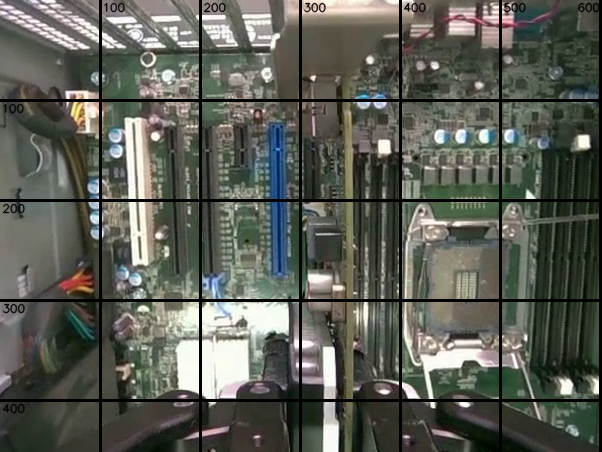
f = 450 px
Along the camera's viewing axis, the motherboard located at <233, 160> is 10.6 inches out.
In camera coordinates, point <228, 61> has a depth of 10.3 inches.
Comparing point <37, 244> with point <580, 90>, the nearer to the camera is point <37, 244>.
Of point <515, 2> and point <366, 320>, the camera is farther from point <366, 320>.
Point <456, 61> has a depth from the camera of 10.4 inches.
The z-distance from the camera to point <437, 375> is 11.5 inches.
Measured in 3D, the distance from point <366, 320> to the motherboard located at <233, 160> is 5.1 inches.
